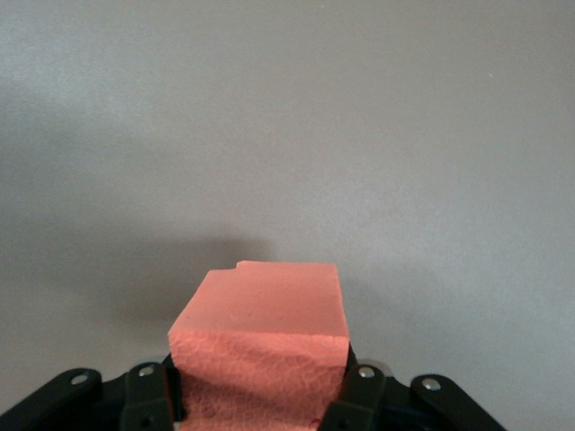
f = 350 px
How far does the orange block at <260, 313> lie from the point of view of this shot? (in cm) about 12.3cm
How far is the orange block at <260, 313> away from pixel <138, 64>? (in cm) about 17.3cm
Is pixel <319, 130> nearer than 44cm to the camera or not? yes
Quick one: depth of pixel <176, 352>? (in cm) about 11.6cm
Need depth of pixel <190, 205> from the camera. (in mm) about 221mm
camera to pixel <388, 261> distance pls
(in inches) about 9.7in
